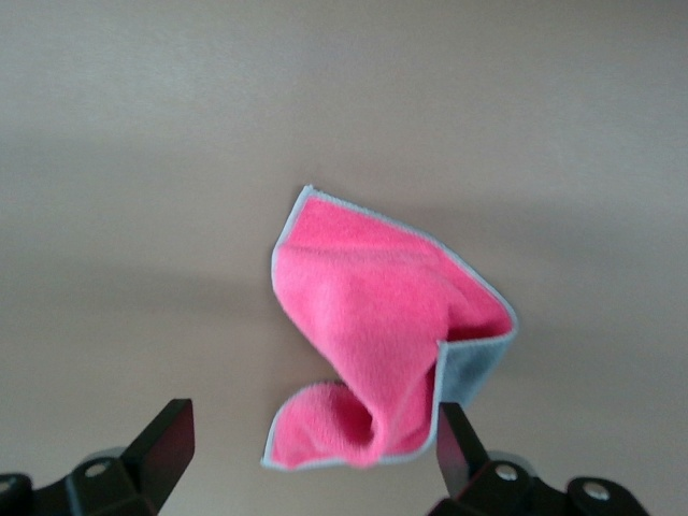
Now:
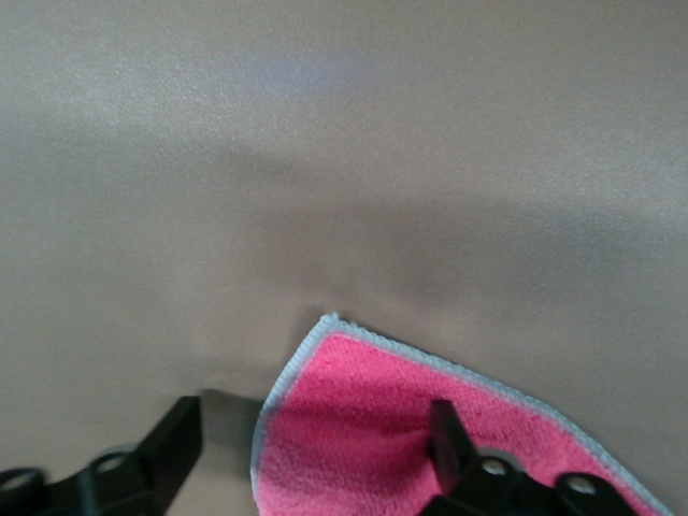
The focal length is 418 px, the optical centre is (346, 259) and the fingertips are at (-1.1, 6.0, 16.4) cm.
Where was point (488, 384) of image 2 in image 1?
[395, 223]
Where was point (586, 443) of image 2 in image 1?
[449, 253]
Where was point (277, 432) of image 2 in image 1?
[283, 254]
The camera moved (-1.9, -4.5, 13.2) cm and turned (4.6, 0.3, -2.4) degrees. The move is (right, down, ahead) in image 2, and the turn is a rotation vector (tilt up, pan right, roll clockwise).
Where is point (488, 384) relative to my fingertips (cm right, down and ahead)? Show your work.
Same point in image 1: (395, 223)
Lens distortion: small
With the camera's turn undone = (395, 223) rotated by (-4.6, -0.3, 2.4) degrees = (393, 259)
Shift in y = 259 - 384 = -125 px
Pixels from centre = 259 - 259 = 0 px
Depth = (focal length · move down - pixels from centre · move ahead) / shift = (418 · (-4.5) - 0 · 13.2) / (-125) = (-1881 - 0) / (-125) = -1881 / (-125) = 15.0 cm
Right of the camera = (x - centre x) · depth / focal length = (488 - 346) · 15.0 / 418 = 5.1 cm
Down from the camera = (y - centre y) · depth / focal length = (384 - 259) · 15.0 / 418 = 4.5 cm
Offset = (right, down, depth) - fingertips = (5.1, 4.5, 15.0) - (-1.1, 6.0, 16.4) = (6.2, -1.5, -1.4) cm
Would the fingertips close on that exact spot? no
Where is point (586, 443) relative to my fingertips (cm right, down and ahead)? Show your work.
Same point in image 1: (449, 253)
Lens distortion: small
With the camera's turn undone = (449, 253) rotated by (-4.6, -0.3, 2.4) degrees = (446, 291)
Shift in y = 291 - 443 = -152 px
Pixels from centre = 291 - 259 = 32 px
Depth = (focal length · move down - pixels from centre · move ahead) / shift = (418 · (-4.5) - 32 · 13.2) / (-152) = (-1881 - 422.4) / (-152) = -2303.4 / (-152) = 15.2 cm
Right of the camera = (x - centre x) · depth / focal length = (586 - 346) · 15.2 / 418 = 8.7 cm
Down from the camera = (y - centre y) · depth / focal length = (443 - 259) · 15.2 / 418 = 6.7 cm
Offset = (right, down, depth) - fingertips = (8.7, 6.7, 15.2) - (-1.1, 6.0, 16.4) = (9.8, 0.7, -1.2) cm
Would the fingertips close on that exact spot? no
